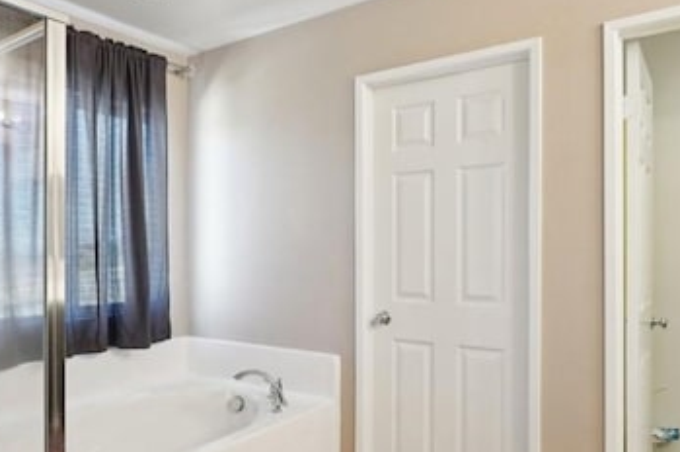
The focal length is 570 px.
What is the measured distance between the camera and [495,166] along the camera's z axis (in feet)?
8.46

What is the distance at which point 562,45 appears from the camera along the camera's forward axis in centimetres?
240

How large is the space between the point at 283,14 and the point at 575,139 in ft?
4.86

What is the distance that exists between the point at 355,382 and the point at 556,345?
891mm

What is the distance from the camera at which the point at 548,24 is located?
2437mm

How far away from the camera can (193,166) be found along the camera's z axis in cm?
329

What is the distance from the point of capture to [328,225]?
2.86 m

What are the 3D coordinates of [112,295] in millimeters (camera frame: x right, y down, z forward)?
(-1158, 350, 2698)

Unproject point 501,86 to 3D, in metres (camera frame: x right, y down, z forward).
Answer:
(0.65, -0.57, 2.58)

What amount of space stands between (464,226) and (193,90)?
69.0 inches

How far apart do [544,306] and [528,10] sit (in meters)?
1.17

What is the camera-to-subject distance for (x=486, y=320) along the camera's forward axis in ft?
8.43

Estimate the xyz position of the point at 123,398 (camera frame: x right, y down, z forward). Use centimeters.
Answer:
(-107, 85, 261)

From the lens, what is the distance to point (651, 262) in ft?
9.88

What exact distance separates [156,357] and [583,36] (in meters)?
2.45

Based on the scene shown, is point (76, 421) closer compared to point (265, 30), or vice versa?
point (76, 421)

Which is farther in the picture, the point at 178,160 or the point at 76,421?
the point at 178,160

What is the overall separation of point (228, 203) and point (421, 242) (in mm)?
1100

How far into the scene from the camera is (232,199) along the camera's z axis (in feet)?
10.3

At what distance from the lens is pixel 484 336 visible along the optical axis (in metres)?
2.57

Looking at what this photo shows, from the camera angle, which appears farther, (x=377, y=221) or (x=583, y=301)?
(x=377, y=221)
